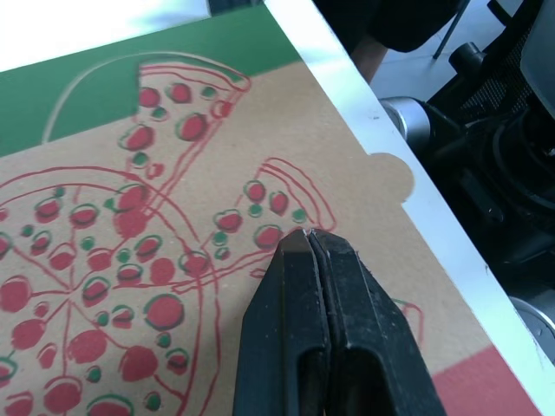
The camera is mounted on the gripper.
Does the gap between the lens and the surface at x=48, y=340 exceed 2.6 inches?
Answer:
Yes.
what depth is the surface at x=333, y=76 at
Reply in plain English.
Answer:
The depth is 5.4 inches.
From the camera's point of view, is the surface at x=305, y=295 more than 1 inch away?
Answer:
Yes.
